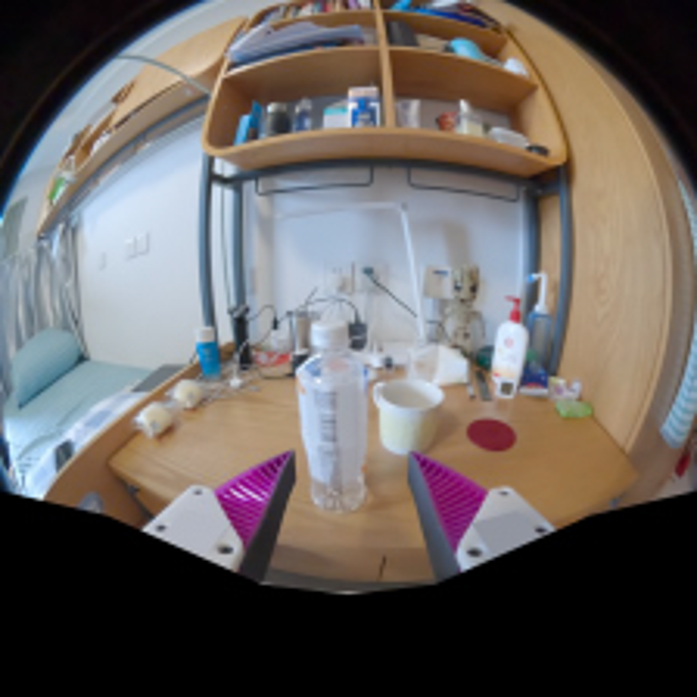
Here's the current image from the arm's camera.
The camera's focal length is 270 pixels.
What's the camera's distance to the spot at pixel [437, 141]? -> 38.2 cm
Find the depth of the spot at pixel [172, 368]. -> 82.4 cm
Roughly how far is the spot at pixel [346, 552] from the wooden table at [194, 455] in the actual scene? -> 26.2 cm
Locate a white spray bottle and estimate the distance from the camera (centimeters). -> [508, 343], 49.1 cm
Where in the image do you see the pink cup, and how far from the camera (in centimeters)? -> not found
